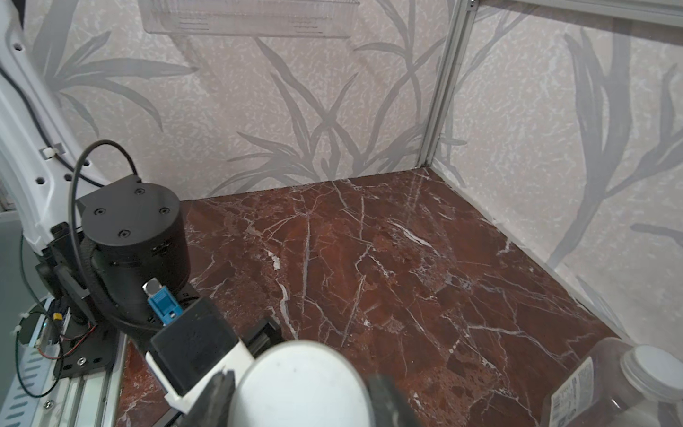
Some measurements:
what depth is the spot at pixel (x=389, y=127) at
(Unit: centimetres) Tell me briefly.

The spot at pixel (x=389, y=127) has a depth from the camera of 85.0 centimetres.

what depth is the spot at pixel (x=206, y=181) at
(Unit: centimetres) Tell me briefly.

The spot at pixel (x=206, y=181) has a depth from the camera of 74.0 centimetres.

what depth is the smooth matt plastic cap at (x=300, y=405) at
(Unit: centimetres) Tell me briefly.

The smooth matt plastic cap at (x=300, y=405) has a depth from the camera of 7.6 centimetres.

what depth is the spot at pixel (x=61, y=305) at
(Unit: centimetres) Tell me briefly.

The spot at pixel (x=61, y=305) has a depth from the camera of 44.0 centimetres.

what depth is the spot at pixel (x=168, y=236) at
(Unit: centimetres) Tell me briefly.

The spot at pixel (x=168, y=236) has a depth from the camera of 19.2 centimetres.

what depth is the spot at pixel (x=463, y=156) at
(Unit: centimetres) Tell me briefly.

The spot at pixel (x=463, y=156) has a depth from the camera of 83.0 centimetres.

